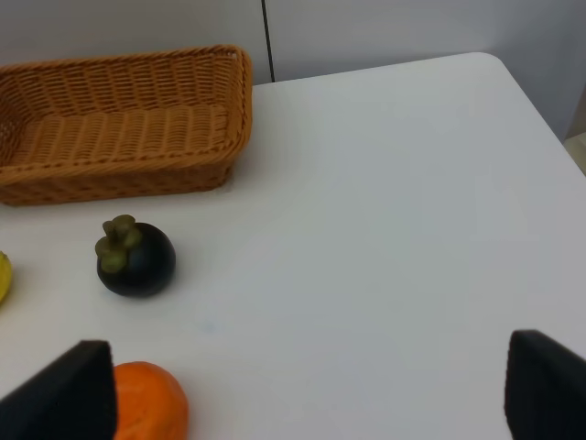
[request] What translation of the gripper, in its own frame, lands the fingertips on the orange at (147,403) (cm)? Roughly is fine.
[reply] 10 centimetres left / 17 centimetres down / 19 centimetres forward.
